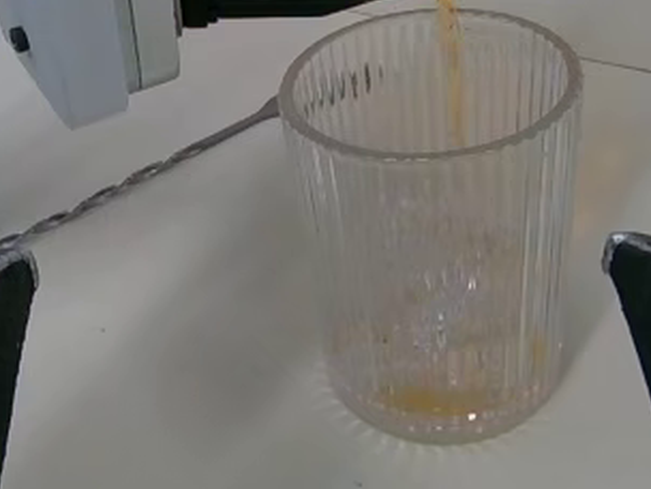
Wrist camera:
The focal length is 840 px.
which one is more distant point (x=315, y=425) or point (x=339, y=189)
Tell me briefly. Point (x=315, y=425) is deeper.
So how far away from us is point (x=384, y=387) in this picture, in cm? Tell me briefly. 21.6cm.
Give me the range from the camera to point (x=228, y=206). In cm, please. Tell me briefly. The camera is 31.0cm from point (x=228, y=206).
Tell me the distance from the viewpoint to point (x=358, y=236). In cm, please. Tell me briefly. Roughly 18.6cm.
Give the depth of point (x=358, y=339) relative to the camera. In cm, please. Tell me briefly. Looks like 21.2cm.
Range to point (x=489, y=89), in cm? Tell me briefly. Maybe 21.4cm.
